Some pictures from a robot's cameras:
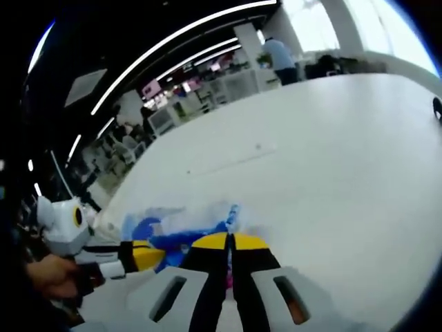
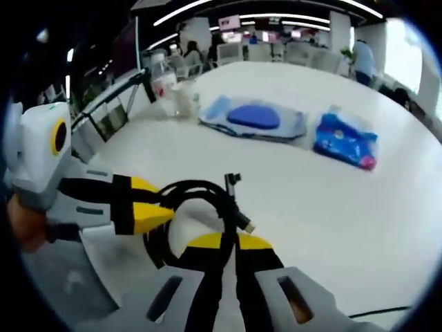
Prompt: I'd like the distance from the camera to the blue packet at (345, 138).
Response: 0.194m from the camera.

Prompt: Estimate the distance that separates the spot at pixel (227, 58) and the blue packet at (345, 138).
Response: It's about 2.721m.

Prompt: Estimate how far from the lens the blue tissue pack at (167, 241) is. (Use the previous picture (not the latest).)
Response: Maybe 0.158m.

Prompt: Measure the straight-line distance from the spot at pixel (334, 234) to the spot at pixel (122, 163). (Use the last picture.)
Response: Just about 0.400m.

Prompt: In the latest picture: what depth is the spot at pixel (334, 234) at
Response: It's about 0.125m away.

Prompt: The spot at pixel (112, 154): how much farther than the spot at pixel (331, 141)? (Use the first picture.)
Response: My estimate is 3.249m.

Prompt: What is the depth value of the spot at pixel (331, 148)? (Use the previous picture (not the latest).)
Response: Looks like 0.241m.

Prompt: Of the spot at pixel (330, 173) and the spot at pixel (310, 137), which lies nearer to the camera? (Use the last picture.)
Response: The spot at pixel (330, 173) is nearer.

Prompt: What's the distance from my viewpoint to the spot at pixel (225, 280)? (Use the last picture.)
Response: 0.118m, roughly.

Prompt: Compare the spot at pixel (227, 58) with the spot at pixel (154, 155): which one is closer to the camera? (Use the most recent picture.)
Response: The spot at pixel (154, 155) is nearer.

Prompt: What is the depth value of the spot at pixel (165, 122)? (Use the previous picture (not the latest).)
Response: Roughly 2.504m from the viewpoint.

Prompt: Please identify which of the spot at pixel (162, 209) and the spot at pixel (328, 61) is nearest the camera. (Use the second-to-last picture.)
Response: Going with the spot at pixel (162, 209).

